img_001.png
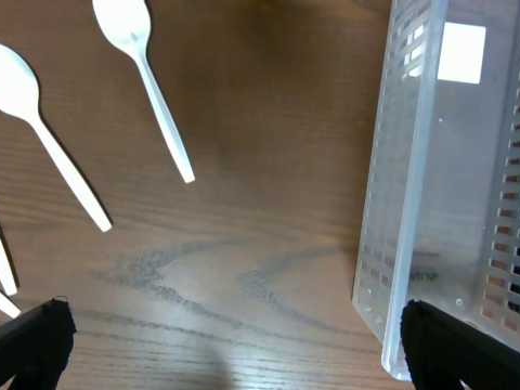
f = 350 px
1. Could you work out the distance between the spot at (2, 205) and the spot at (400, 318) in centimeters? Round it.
29
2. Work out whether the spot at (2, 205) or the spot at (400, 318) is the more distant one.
spot at (2, 205)
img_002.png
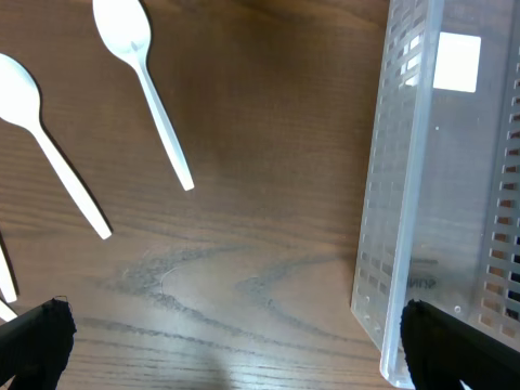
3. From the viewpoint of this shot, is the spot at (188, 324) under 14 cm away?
no
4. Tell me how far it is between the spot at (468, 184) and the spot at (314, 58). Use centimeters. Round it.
16
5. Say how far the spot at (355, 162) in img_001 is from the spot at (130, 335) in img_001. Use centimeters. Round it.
23
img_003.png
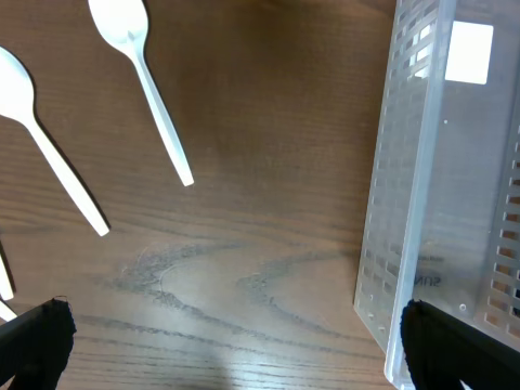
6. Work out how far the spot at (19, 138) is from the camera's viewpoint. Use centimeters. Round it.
25
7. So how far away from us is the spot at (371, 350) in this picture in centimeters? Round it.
29
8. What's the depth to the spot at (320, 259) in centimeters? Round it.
28
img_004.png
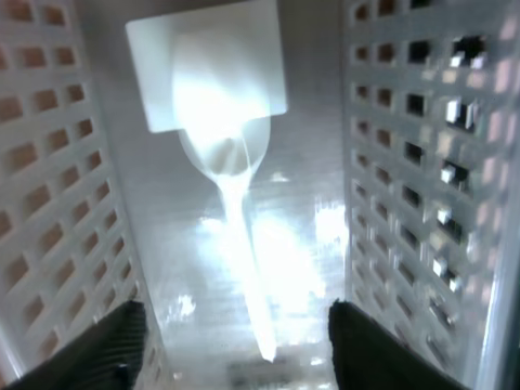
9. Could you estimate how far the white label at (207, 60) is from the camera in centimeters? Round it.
14
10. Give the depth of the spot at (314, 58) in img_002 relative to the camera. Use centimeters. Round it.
28
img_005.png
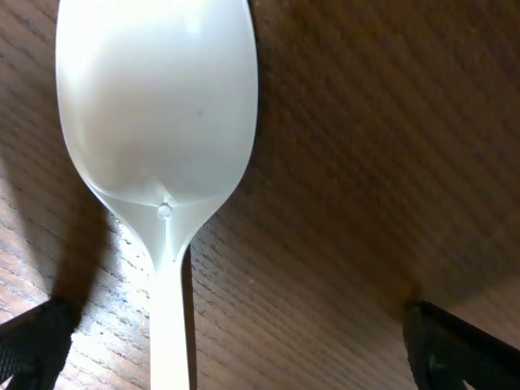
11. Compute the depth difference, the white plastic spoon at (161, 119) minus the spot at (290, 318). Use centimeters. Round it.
-3
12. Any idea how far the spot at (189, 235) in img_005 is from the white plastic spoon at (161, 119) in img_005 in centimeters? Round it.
3
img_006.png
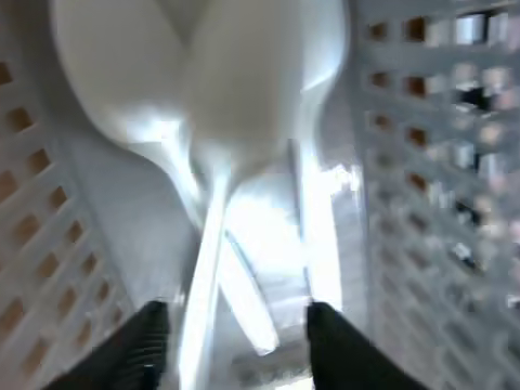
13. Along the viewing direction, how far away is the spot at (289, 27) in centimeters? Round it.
11
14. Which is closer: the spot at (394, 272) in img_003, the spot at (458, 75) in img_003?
spot at (394, 272) in img_003
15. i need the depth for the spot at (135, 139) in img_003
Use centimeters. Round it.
26
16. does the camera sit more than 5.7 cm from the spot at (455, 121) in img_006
yes
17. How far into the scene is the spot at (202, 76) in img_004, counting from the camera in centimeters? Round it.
14
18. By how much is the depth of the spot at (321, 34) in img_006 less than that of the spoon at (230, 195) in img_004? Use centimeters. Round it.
5
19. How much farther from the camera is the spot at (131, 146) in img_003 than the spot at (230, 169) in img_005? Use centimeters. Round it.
19
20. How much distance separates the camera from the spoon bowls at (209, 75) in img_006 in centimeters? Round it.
11
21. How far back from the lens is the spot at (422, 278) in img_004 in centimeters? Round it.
11
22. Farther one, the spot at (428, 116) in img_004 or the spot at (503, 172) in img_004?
spot at (428, 116) in img_004
